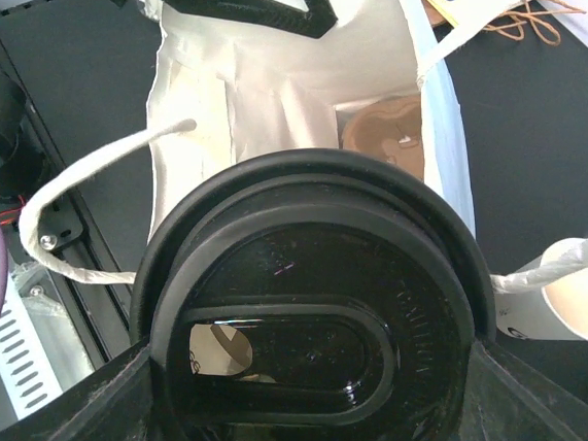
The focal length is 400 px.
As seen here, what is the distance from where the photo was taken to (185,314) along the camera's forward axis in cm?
8.8

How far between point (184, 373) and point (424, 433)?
0.058m

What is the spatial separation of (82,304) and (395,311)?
1.278ft

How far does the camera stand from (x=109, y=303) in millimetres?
398

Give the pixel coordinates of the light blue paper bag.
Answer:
[445, 139]

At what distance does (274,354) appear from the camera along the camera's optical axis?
96mm

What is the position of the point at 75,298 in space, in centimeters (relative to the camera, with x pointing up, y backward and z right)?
(-7.6, -39.8, -21.4)

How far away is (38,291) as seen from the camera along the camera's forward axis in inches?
15.53

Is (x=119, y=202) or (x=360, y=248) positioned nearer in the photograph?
(x=360, y=248)

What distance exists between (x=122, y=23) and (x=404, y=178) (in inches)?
22.21

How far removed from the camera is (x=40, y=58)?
1.633 ft

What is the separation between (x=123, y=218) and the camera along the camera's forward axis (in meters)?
0.431

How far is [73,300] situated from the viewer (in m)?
0.395

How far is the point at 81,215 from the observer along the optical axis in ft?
1.402

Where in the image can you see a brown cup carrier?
[383,134]

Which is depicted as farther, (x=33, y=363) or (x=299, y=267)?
(x=33, y=363)

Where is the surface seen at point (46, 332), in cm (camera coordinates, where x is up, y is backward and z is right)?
(-10.6, -38.4, -23.4)

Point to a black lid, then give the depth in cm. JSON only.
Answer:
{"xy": [311, 315], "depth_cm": 8.9}

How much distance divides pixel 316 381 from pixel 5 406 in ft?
1.284

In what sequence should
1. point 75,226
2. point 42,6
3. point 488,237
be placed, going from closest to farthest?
point 75,226 → point 488,237 → point 42,6
